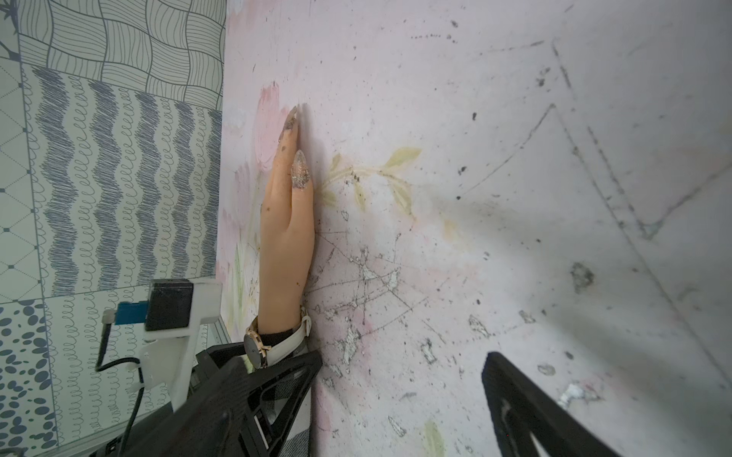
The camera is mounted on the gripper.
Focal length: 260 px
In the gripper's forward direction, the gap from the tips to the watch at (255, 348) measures 9 centimetres.
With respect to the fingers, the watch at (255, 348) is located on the left.
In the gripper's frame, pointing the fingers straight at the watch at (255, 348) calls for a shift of 9 centimetres to the left and 10 centimetres down.
